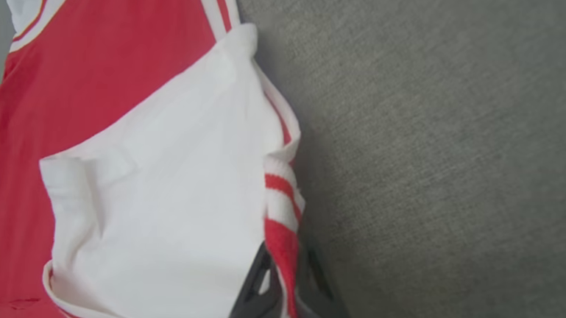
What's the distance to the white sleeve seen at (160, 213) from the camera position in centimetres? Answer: 11.7
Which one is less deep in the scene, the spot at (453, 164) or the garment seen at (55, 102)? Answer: spot at (453, 164)
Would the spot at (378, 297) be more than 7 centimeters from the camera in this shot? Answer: Yes
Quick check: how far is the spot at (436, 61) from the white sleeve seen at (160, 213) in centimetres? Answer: 9.6
